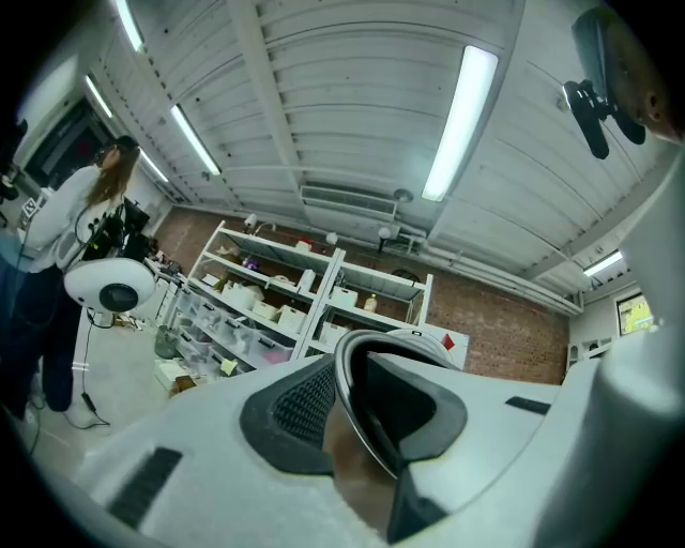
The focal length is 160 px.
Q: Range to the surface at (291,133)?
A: Close to 142.6cm.
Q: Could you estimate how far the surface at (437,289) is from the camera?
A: The surface at (437,289) sits about 213.0cm away.
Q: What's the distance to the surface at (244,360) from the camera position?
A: Estimated at 129.7cm.
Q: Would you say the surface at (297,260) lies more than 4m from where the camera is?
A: No.
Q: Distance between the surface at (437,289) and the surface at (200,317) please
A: My estimate is 307.1cm.
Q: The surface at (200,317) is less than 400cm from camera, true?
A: Yes.
